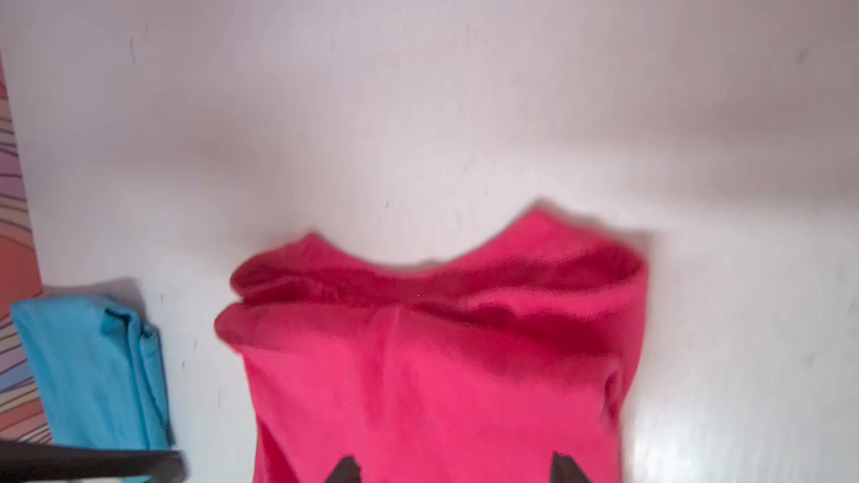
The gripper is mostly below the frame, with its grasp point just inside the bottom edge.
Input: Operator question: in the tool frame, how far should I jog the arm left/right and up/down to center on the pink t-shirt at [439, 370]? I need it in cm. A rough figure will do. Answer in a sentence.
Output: To center the pink t-shirt at [439, 370] on the tool axis, the gripper moves 1 cm to the left and 4 cm down.
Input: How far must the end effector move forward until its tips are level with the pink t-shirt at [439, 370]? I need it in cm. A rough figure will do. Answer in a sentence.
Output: Along where the gripper points, the separation between its tips and the pink t-shirt at [439, 370] is 8 cm.
